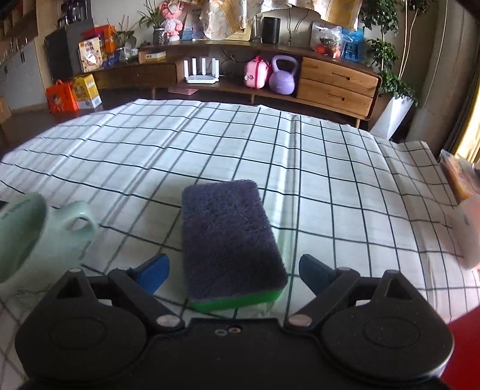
Is the statement that the sponge at <234, 267> outsizes the purple kettlebell at <282, 82> in real life untrue?
A) yes
B) no
A) yes
Comparing the sponge at <234, 267> with the purple kettlebell at <282, 82>, is it an error to call the sponge at <234, 267> the smaller one?
A) yes
B) no
B) no
For an observer way out past the sponge at <234, 267> and the purple kettlebell at <282, 82>, facing the camera, which would be the background object, the purple kettlebell at <282, 82> or the sponge at <234, 267>?
A) the purple kettlebell
B) the sponge
B) the sponge
Trimming the image from the bottom edge upward, which of the sponge at <234, 267> or the purple kettlebell at <282, 82> stays visible longer?
A) the sponge
B) the purple kettlebell
B) the purple kettlebell
If the gripper traveled in a straight line from the camera to each object, which trip would be shorter, the purple kettlebell at <282, 82> or the sponge at <234, 267>?
A) the purple kettlebell
B) the sponge
B) the sponge
